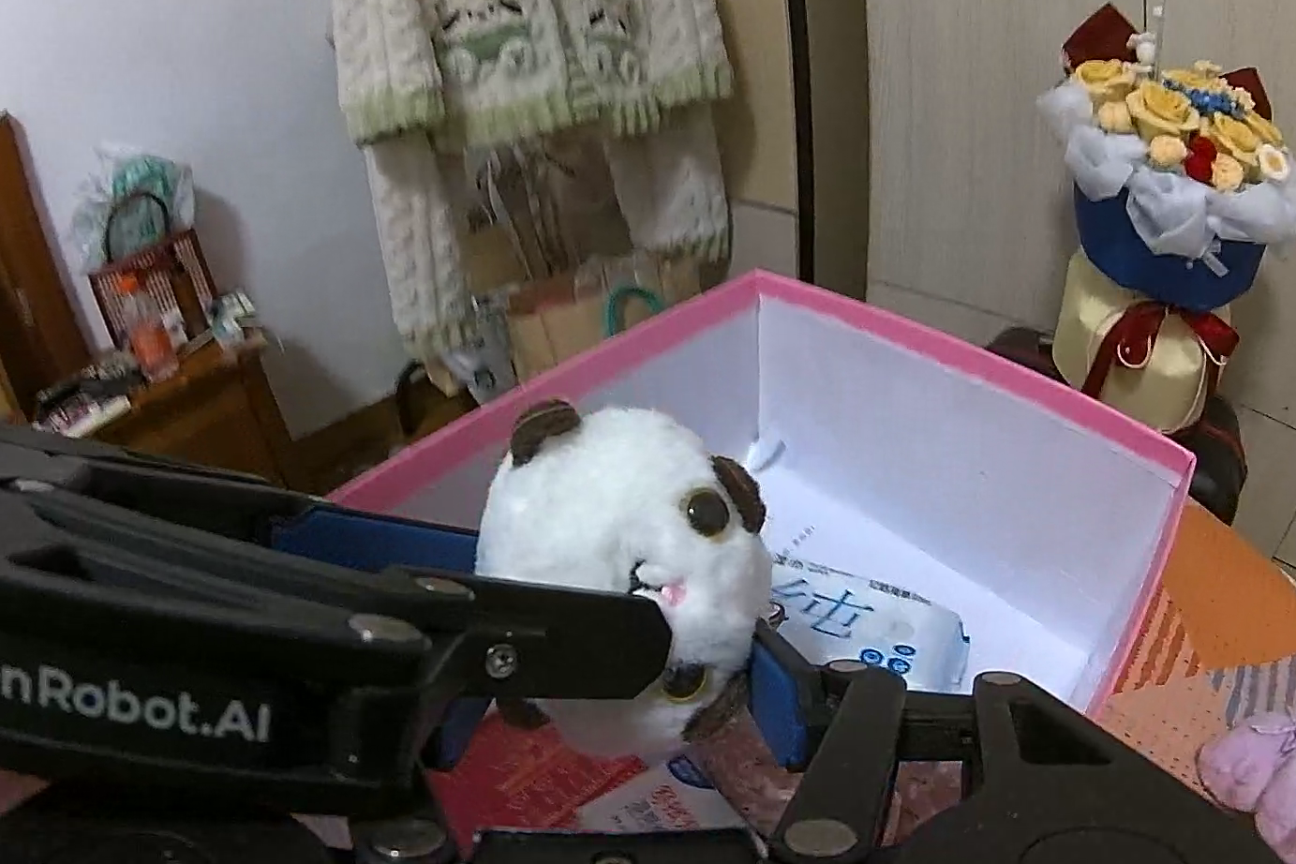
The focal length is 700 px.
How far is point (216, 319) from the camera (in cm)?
107.2
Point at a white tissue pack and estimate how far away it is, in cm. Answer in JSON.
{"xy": [869, 630], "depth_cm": 23.1}
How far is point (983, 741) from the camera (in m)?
0.069
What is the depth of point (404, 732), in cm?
6.8
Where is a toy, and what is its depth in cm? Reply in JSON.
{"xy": [617, 537], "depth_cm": 12.3}
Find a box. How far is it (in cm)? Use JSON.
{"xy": [951, 426], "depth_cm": 25.9}
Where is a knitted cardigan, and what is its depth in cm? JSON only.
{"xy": [514, 13], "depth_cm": 74.1}
